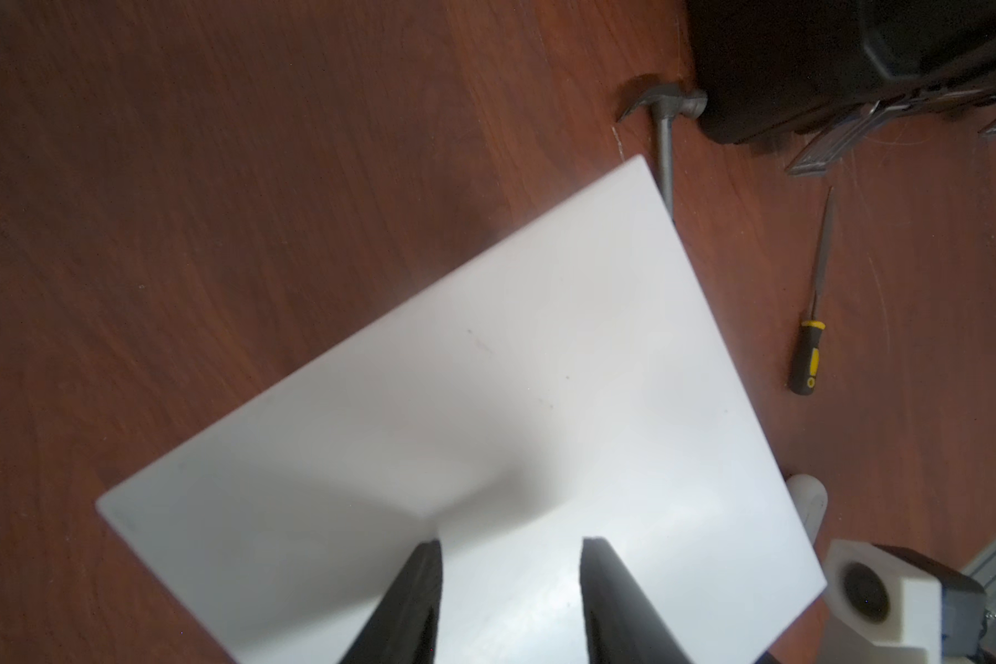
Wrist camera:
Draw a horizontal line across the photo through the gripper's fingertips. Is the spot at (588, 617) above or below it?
Below

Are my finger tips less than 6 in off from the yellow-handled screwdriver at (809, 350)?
No

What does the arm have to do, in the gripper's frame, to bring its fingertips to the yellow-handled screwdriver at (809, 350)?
10.2 in to the right, then 2.8 in down, then 8.8 in forward

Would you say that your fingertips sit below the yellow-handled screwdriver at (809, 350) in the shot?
Yes

